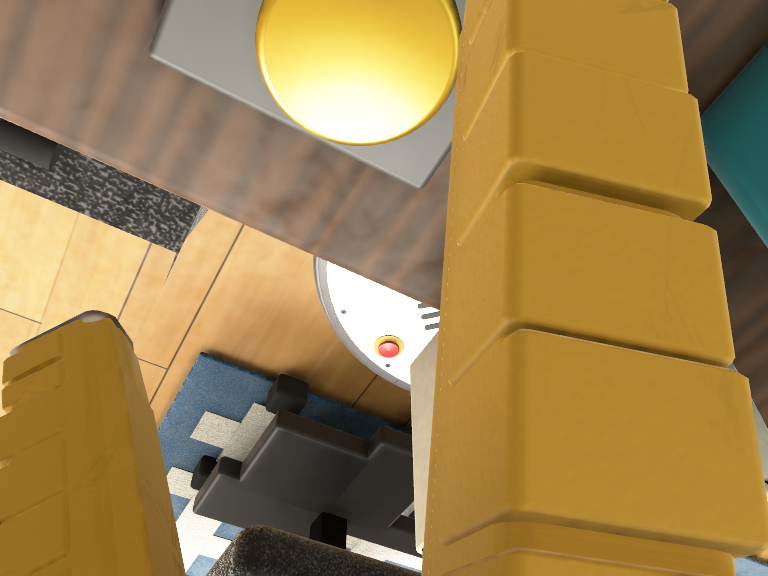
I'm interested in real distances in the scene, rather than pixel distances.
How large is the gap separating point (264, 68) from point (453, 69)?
6.4cm

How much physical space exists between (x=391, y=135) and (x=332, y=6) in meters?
0.049

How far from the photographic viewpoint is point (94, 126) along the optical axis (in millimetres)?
354

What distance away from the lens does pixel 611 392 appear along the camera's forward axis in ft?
0.147

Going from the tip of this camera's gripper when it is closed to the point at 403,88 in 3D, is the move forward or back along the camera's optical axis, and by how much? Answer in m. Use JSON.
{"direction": "forward", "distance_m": 0.106}

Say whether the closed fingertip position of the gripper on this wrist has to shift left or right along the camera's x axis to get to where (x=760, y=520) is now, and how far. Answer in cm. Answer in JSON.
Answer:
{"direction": "right", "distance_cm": 1.9}

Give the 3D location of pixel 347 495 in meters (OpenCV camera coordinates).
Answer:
(-0.078, 0.445, 1.540)

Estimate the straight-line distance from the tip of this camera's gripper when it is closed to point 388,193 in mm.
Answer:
240

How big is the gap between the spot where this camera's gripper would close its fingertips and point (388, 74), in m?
0.123

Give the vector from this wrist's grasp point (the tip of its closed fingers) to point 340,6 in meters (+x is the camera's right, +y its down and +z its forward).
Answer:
(-0.018, -0.085, 0.088)

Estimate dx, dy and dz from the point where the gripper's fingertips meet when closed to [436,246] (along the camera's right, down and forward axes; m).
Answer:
(0.025, -0.018, 0.257)

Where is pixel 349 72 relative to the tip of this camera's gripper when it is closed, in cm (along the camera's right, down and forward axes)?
(-1.5, -6.8, 10.2)

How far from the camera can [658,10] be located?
0.067 metres

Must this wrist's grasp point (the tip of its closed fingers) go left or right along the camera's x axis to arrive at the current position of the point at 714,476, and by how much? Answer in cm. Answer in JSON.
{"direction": "right", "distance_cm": 1.6}

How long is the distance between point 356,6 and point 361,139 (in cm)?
4.7

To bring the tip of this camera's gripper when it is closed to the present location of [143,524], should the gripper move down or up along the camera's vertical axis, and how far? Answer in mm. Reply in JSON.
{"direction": "down", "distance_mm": 38}

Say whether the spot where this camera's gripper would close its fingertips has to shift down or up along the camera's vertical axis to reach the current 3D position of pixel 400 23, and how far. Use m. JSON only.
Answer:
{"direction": "up", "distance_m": 0.081}

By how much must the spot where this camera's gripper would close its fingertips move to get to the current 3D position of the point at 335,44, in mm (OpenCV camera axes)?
(-20, -76, 96)

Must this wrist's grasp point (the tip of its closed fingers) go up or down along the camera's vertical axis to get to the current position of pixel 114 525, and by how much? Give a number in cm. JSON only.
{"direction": "down", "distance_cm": 3.8}

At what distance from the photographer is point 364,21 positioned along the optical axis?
23.3cm
